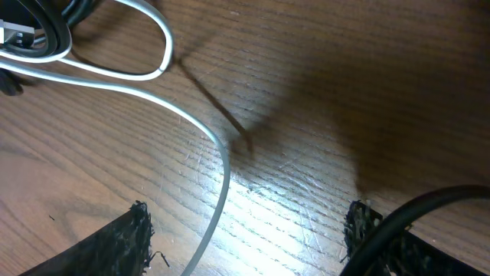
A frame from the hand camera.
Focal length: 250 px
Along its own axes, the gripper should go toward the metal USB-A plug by 13.5 centimetres to the left and 6.6 centimetres up.
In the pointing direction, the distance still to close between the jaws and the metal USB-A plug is 8.6 centimetres.
